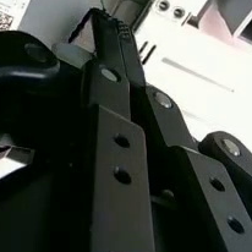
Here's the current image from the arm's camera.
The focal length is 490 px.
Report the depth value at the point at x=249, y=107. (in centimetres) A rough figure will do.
45 centimetres
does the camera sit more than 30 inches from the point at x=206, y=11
no
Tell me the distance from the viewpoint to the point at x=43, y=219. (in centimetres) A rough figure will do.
8 centimetres
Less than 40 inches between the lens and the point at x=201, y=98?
yes
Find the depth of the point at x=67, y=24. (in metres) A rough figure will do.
0.21 metres
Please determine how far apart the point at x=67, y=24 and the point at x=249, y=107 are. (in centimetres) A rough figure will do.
27 centimetres
